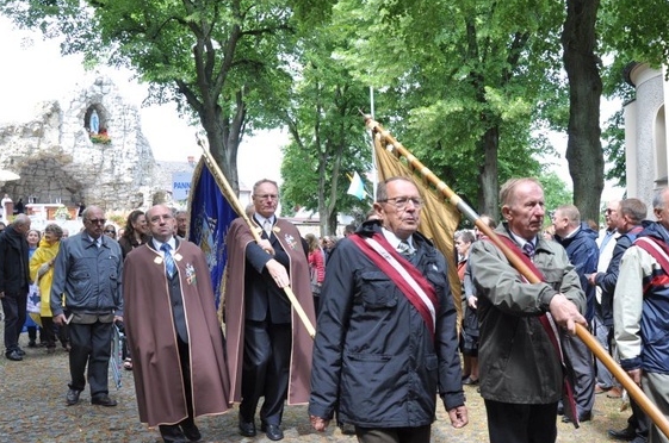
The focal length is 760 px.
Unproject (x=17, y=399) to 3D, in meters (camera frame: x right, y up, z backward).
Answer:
(-3.57, -2.01, -8.66)

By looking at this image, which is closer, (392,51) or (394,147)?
(394,147)

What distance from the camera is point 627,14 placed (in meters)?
11.2

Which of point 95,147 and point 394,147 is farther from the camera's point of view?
point 95,147

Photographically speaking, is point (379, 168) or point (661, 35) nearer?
point (379, 168)

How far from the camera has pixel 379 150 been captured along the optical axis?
638 centimetres

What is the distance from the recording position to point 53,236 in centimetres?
1146

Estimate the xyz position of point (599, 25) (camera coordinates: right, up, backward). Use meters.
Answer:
(5.46, 4.04, -15.54)

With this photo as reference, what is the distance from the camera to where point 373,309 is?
3807 mm

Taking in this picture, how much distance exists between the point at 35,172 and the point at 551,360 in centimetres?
5435

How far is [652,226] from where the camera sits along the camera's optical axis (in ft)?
15.6

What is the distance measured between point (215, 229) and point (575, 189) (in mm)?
5687

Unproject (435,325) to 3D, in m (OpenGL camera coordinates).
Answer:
(0.54, -0.55, -3.99)

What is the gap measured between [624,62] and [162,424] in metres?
22.4

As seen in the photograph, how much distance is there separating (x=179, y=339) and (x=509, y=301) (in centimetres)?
364

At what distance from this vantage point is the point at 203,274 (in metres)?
6.65

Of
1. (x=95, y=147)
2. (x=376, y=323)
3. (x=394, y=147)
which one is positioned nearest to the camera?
(x=376, y=323)

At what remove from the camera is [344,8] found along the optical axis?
22810 mm

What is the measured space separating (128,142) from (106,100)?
343cm

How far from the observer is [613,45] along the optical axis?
12.2m

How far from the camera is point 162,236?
6462 mm

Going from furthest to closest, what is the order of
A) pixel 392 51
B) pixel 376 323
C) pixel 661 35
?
pixel 392 51 → pixel 661 35 → pixel 376 323

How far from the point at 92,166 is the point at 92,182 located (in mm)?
1454
